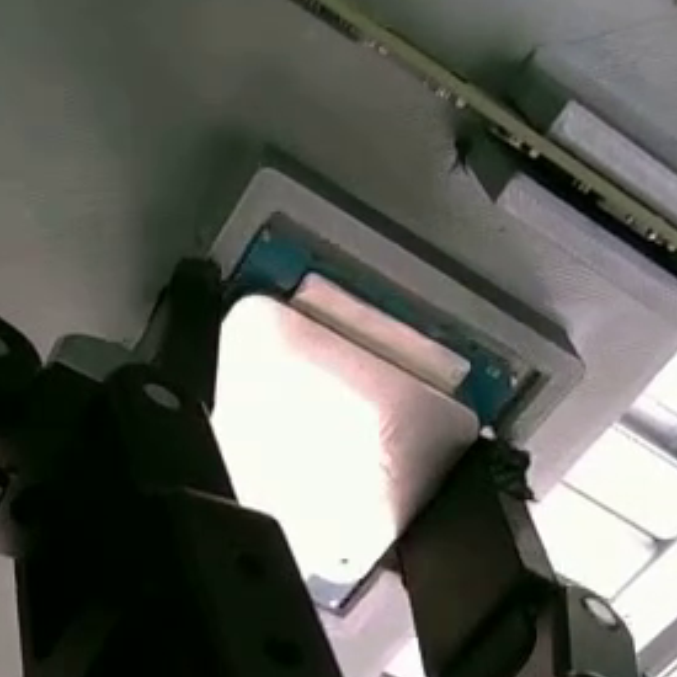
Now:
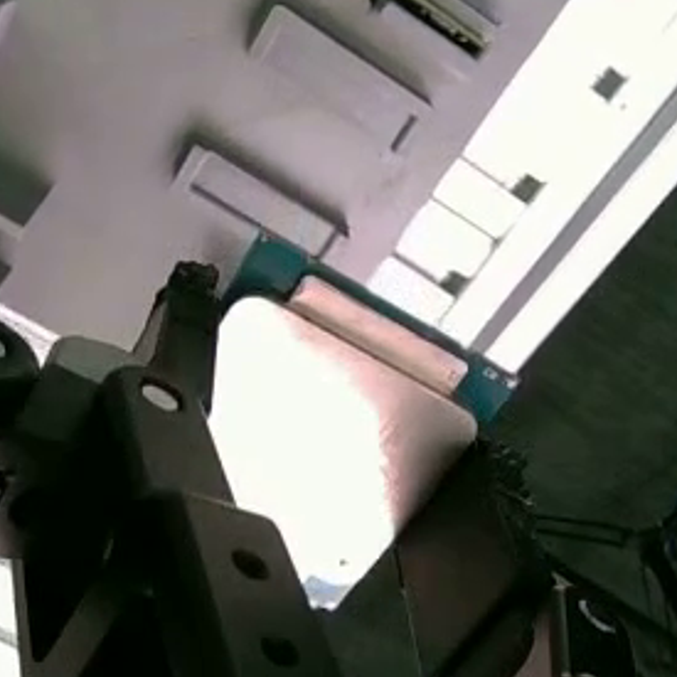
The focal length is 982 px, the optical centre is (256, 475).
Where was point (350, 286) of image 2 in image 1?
moved
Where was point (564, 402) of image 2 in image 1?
hidden
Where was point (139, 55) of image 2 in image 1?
out of view
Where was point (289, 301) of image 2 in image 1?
moved
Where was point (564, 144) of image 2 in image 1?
out of view
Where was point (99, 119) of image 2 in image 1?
out of view
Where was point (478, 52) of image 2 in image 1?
out of view
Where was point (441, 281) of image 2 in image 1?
hidden
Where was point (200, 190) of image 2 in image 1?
hidden
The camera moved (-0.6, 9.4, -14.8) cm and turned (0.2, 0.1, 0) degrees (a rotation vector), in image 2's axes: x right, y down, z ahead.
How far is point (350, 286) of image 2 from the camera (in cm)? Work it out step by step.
Same point in image 1: it moved, so can't triangulate
Depth by eye ≈ 13.7 cm
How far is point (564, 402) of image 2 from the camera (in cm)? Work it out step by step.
Same point in image 1: hidden, so can't triangulate
Depth by eye ≈ 130.0 cm
